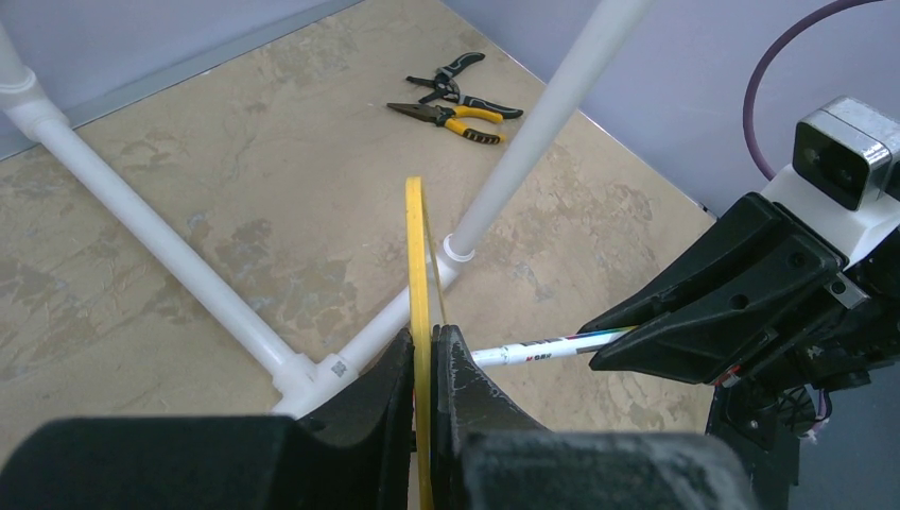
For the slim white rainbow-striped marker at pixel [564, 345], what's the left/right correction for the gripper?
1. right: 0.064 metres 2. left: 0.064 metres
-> 1. right: 0.064 metres
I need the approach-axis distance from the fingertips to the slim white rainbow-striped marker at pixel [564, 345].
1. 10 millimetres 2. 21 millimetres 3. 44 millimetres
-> 3. 44 millimetres
